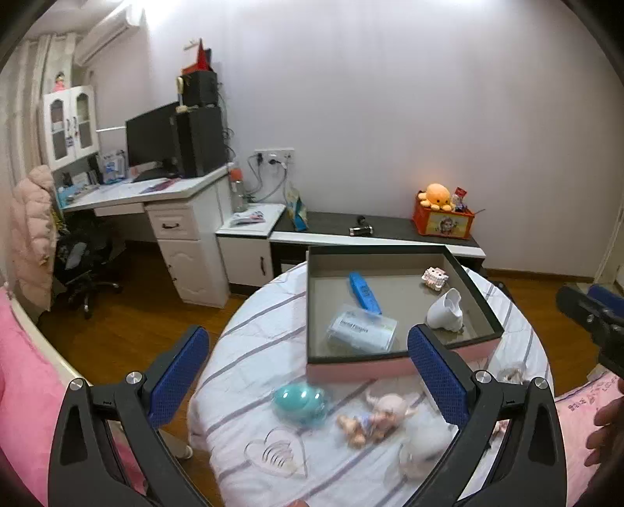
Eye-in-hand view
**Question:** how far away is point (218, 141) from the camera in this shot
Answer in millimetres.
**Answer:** 1192 mm

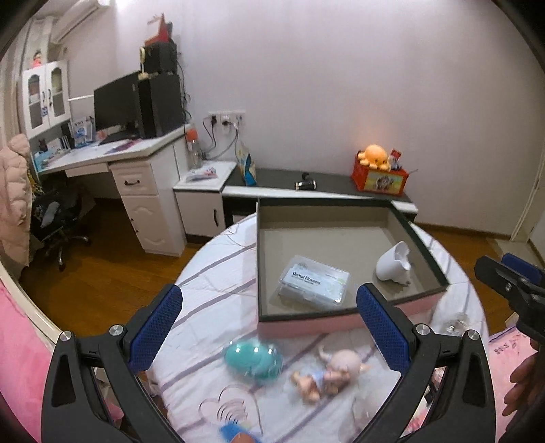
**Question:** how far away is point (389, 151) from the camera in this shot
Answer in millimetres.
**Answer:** 1234 mm

